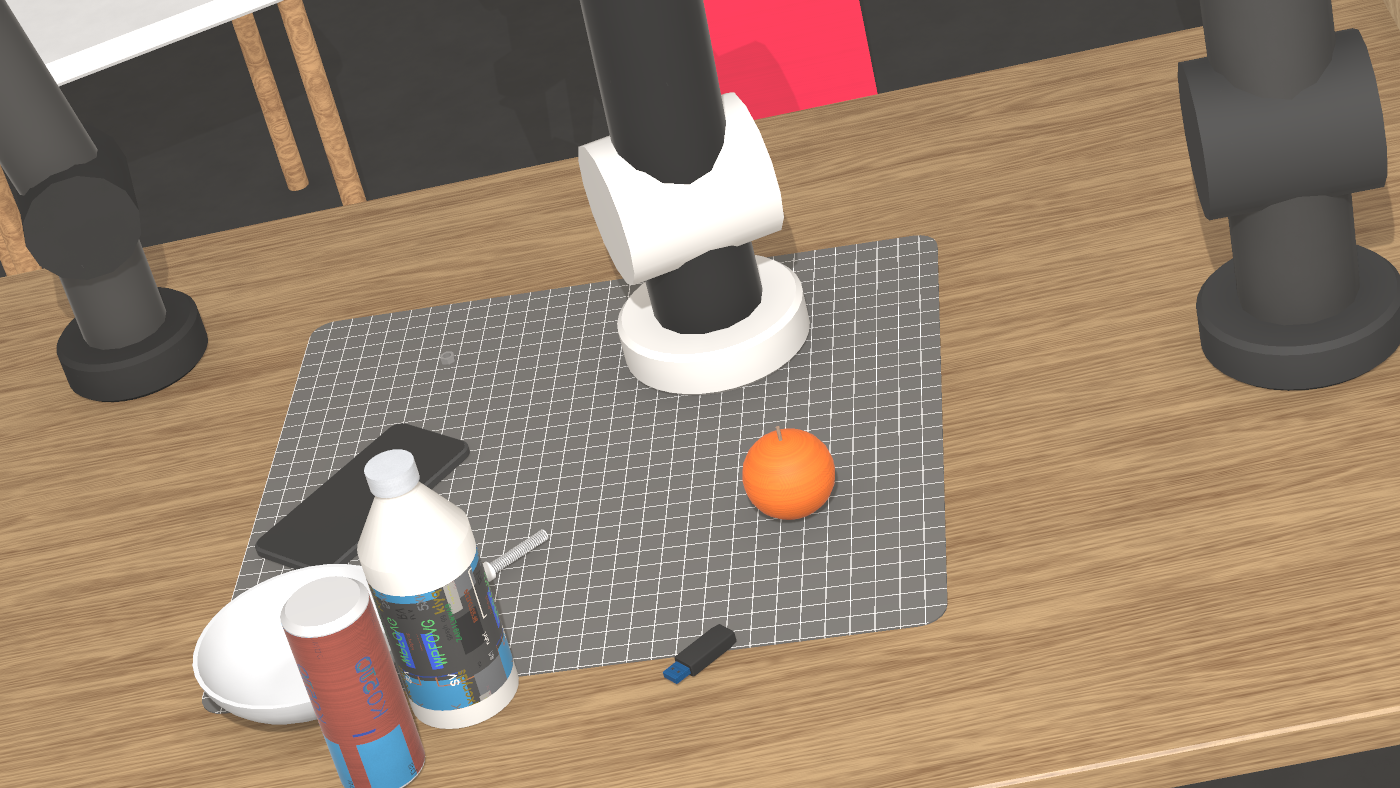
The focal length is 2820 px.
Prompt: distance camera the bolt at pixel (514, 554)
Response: I'd say 1.84 metres.

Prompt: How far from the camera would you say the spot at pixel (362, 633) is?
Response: Close to 1.62 metres.

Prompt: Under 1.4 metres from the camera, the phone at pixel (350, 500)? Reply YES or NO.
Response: NO

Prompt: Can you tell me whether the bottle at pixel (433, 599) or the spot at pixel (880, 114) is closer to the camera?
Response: Closer: the bottle at pixel (433, 599)

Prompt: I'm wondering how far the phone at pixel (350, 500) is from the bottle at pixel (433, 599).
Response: Roughly 0.28 metres in a straight line.

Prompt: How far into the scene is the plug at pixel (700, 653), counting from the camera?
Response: 1.72 metres.

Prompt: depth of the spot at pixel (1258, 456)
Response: Close to 1.78 metres.

